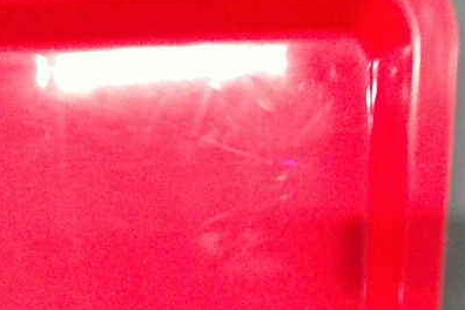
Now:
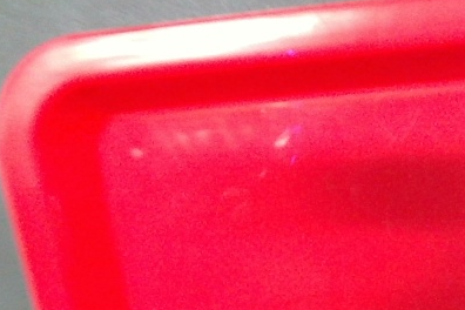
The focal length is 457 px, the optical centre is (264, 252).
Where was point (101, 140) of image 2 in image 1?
out of view
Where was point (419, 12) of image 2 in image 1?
out of view
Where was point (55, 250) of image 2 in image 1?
out of view
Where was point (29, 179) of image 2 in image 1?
out of view
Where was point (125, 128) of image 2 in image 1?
out of view
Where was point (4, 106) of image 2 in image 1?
out of view
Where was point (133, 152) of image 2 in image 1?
out of view
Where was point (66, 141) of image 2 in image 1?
out of view
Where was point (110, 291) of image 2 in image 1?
out of view
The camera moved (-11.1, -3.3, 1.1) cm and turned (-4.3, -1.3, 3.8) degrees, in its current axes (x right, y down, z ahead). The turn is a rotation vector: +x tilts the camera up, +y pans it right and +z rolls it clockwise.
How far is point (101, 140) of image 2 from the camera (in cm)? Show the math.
In image 1: out of view, so can't triangulate
Depth ~ 17.9 cm
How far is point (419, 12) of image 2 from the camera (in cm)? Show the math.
In image 1: out of view, so can't triangulate
Depth ~ 13.3 cm
